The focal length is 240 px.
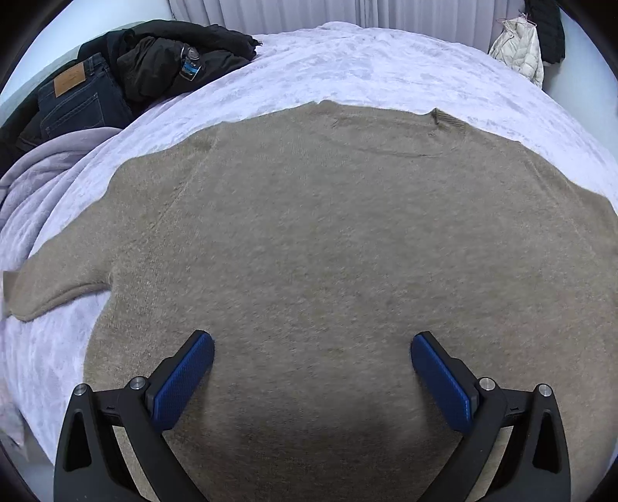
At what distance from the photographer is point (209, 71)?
1.176ft

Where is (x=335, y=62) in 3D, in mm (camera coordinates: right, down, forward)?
(45, -369, 322)

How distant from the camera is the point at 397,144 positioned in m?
0.177

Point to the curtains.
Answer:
(309, 11)

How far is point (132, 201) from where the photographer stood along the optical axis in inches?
6.50

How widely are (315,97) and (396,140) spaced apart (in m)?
0.136

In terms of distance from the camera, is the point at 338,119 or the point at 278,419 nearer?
the point at 278,419

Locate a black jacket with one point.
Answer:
(174, 53)

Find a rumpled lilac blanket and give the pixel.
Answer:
[42, 170]

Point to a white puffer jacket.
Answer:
[517,46]

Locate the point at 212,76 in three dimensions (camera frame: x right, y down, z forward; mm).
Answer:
(-217, -411, 371)

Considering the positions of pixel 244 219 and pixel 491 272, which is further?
pixel 244 219

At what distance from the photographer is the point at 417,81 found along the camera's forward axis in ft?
0.886

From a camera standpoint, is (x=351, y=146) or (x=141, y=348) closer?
(x=141, y=348)

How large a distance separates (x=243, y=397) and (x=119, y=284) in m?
0.127

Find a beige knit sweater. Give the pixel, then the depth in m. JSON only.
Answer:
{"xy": [309, 231], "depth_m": 0.139}

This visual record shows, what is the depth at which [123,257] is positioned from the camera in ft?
0.462

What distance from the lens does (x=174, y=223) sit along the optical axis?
0.149m

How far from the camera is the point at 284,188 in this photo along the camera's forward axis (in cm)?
15.8

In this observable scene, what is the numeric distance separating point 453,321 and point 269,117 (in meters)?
0.239

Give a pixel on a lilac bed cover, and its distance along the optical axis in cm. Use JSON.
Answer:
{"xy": [347, 66], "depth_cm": 30.8}

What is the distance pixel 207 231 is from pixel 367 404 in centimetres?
13.5

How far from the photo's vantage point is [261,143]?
18.6 cm
